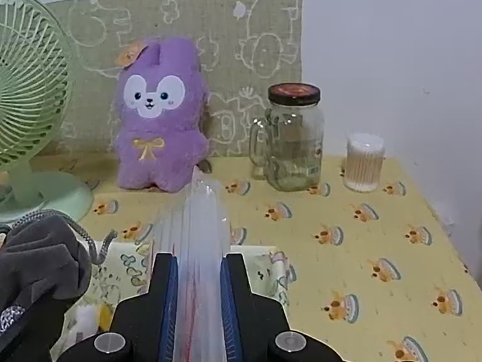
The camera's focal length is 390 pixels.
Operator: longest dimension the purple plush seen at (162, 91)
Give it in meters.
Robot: 0.225
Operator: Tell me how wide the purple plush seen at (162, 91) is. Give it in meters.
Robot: 0.118
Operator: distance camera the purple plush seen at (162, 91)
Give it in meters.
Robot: 0.543
